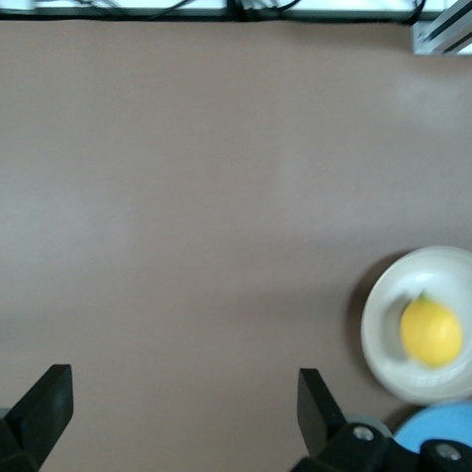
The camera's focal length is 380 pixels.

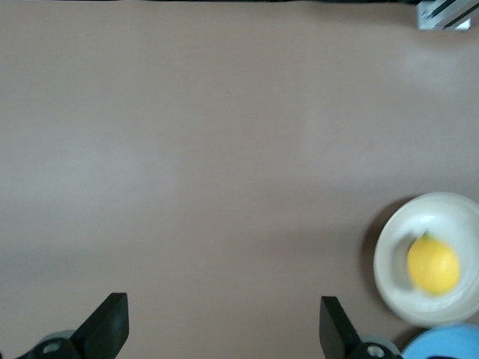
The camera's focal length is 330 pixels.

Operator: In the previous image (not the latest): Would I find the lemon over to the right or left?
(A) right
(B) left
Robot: (A)
